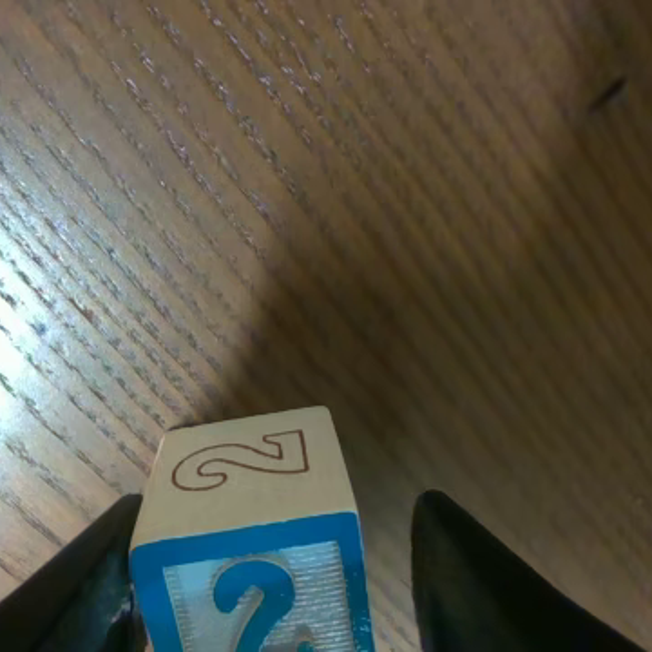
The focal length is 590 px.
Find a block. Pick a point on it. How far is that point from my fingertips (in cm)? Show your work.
Where the fingertips would meet: pixel (273, 539), depth ≈ 9.5 cm
Block: pixel (247, 536), depth ≈ 7.3 cm
Forward = object depth - fingertip depth = 7.3 - 9.5 = -2.2 cm
Right of the fingertips ≈ -0.3 cm
Down from the fingertips ≈ -0.8 cm
Straight-line distance = √(forward² + right² + down²) = √((-2.2)² + (-0.3)² + (-0.8)²) = 2.4 cm
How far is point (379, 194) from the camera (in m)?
0.091
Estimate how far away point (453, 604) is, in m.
0.070
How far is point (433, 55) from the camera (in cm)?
8.6
